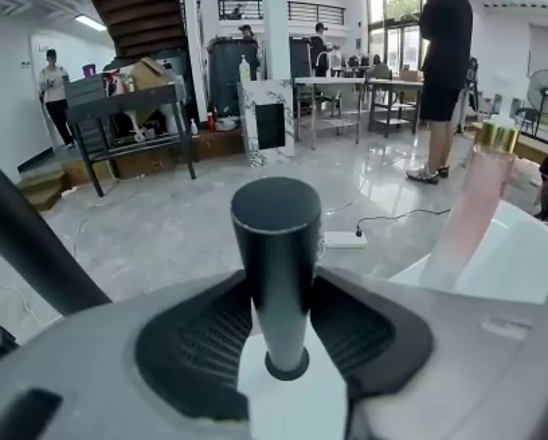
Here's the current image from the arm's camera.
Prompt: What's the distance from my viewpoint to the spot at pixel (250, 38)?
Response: about 1.71 meters

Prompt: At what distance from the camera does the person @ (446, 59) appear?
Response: about 0.86 meters

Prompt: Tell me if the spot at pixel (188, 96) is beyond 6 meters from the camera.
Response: no

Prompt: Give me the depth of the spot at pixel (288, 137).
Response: about 1.86 meters

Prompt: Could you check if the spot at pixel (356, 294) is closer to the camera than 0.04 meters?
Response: no

